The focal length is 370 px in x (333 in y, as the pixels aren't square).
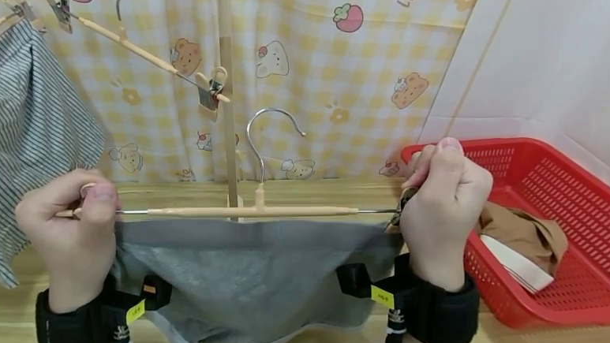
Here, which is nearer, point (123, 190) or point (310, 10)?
point (310, 10)

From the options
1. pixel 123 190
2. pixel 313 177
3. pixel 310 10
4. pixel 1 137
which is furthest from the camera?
pixel 313 177

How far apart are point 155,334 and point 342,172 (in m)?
0.45

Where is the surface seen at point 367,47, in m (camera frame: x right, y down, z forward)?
(0.089, -0.201, 0.552)

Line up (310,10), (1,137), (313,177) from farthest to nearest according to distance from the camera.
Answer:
1. (313,177)
2. (310,10)
3. (1,137)

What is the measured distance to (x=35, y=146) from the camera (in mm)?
433

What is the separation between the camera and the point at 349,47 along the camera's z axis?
543mm

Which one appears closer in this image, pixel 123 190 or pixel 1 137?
pixel 1 137

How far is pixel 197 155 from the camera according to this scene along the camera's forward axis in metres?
0.68

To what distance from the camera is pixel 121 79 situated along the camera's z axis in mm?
531

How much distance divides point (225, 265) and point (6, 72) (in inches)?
14.59

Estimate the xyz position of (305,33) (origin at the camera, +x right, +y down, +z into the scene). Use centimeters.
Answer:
(0.1, -21.7, 52.0)

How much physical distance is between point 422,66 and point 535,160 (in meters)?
0.29

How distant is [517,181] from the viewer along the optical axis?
744 mm

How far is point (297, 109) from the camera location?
24.56 inches

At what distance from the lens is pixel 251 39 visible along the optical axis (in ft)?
1.75

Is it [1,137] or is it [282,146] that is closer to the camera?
[1,137]

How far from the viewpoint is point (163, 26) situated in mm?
489

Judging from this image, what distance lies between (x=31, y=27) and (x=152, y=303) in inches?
16.24

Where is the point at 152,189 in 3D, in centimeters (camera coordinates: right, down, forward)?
(-29.3, 4.0, 67.5)

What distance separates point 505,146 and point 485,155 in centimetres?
3.7

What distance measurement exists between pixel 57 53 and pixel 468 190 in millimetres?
577

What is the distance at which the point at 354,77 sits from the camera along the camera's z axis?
1.923 feet
